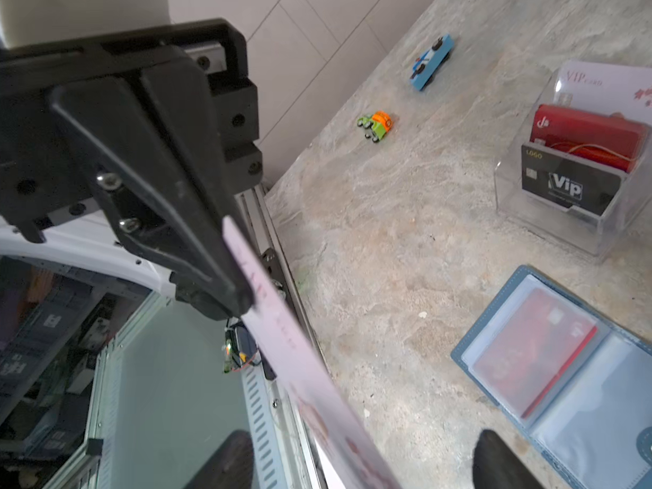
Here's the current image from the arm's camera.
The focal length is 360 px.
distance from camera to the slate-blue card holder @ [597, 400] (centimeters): 23.5
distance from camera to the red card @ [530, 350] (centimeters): 27.3
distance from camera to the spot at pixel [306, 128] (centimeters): 73.0
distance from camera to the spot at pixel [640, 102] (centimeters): 24.8
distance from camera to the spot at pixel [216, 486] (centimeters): 7.3
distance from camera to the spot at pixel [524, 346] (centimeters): 27.9
